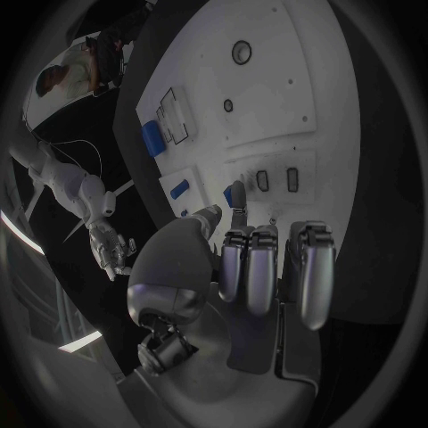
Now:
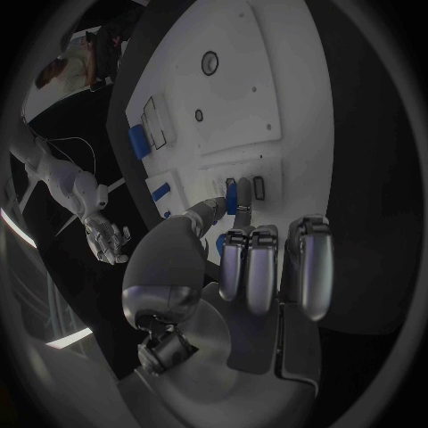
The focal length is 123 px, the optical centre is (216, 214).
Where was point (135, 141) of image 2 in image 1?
[150, 137]
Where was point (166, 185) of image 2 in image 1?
[184, 182]
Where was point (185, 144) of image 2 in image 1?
[209, 137]
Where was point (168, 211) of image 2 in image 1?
[185, 210]
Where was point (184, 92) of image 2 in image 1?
[209, 82]
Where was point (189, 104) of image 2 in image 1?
[216, 95]
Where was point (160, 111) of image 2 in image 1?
[180, 102]
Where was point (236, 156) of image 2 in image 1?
[268, 148]
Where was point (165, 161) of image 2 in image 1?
[183, 158]
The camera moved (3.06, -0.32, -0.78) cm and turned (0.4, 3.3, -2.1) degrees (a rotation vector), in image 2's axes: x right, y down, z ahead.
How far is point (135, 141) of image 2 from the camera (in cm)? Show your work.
Same point in image 1: (150, 137)
Lens distortion: too large to triangulate
Depth ≈ 20.9 cm
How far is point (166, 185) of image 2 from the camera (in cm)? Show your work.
Same point in image 1: (184, 182)
Lens distortion: too large to triangulate
Depth ≈ 23.7 cm
